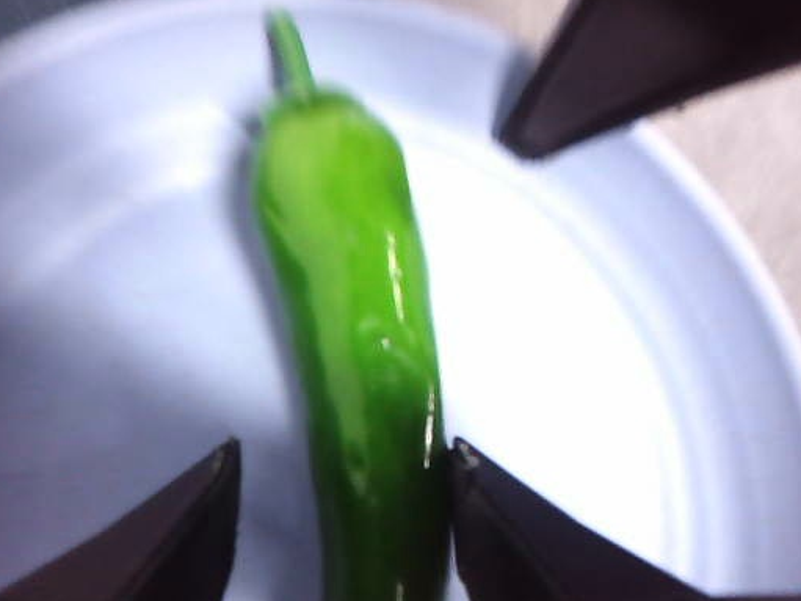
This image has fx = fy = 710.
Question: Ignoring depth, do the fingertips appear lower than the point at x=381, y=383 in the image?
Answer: Yep.

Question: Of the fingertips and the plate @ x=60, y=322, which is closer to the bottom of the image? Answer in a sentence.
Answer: The fingertips are closer to the bottom edge than the plate @ x=60, y=322.

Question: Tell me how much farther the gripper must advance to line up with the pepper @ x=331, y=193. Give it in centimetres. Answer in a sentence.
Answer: Ignoring sideways offset, the pepper is ahead of the fingertips along the approach axis by 3.6 cm.

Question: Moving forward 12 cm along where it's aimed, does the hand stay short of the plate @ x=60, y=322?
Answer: Nope.

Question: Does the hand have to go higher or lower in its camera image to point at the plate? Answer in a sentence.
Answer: As shown by the wrist cam, the gripper reaches the plate in aim by moving up.

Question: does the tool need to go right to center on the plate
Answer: Nope.

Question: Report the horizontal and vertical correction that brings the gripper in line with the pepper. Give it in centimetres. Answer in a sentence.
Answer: The planar move that aligns the end effector with the pepper is 0.4 cm left and 4.5 cm up.

